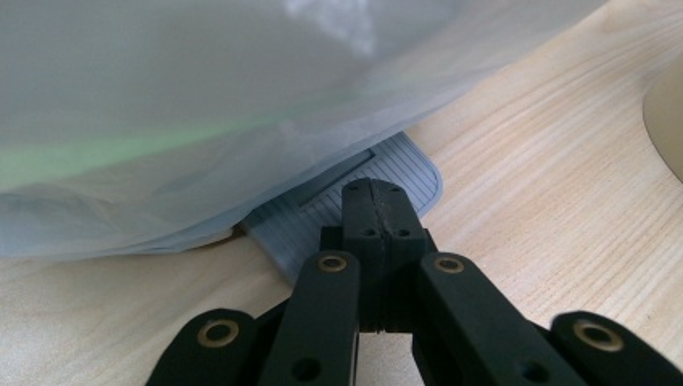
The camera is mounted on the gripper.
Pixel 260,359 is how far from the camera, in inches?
2.3 inches.
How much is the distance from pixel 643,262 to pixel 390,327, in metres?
I get 0.116 metres.
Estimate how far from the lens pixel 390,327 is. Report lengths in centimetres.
I'd say 8.1 centimetres.
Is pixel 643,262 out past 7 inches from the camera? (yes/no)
no
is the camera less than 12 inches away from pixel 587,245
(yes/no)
yes
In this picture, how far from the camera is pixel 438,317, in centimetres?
Roughly 6.1 centimetres from the viewpoint.
